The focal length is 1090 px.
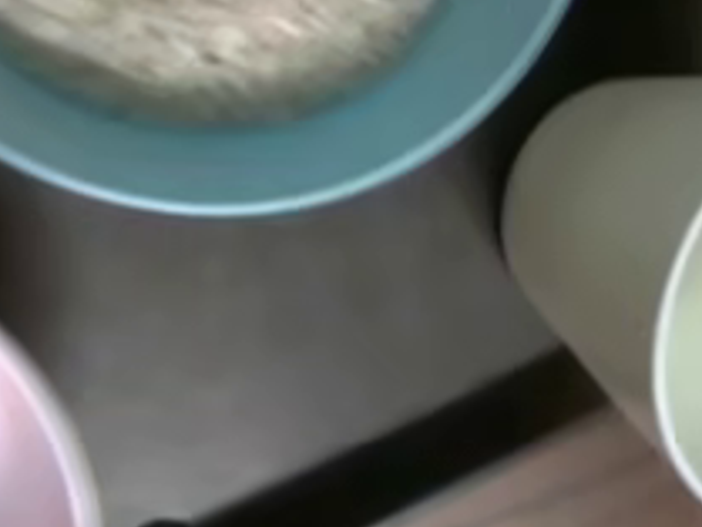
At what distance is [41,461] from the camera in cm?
18.2

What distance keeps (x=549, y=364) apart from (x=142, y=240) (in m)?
0.094

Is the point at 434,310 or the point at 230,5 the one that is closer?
the point at 230,5

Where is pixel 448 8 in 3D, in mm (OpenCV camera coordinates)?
(18, -46, 194)

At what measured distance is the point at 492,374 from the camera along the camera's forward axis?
0.245 meters

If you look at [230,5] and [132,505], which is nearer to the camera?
[230,5]

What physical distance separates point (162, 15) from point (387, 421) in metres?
0.099

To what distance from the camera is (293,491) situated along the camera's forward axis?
0.239 meters

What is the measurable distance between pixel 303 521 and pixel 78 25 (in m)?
0.113

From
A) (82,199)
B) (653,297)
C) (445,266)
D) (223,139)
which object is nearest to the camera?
(653,297)

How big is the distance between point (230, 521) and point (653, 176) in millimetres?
120

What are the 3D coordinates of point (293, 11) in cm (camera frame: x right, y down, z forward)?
(-1.0, -4.6, 20.0)

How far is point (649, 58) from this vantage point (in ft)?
0.770

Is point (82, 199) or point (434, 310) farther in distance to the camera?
point (434, 310)

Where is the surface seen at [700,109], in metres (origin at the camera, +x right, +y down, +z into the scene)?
(0.057, -0.025, 0.171)

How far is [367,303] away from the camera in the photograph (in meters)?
0.233

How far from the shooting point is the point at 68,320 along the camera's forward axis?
21.8cm

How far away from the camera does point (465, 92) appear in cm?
18.1

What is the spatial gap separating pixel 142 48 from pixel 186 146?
2.1 centimetres

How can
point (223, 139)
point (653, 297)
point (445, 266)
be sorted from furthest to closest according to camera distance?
point (445, 266), point (223, 139), point (653, 297)

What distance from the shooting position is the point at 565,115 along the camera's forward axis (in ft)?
0.721

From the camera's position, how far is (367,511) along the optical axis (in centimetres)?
24.2

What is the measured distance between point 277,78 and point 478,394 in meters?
0.088
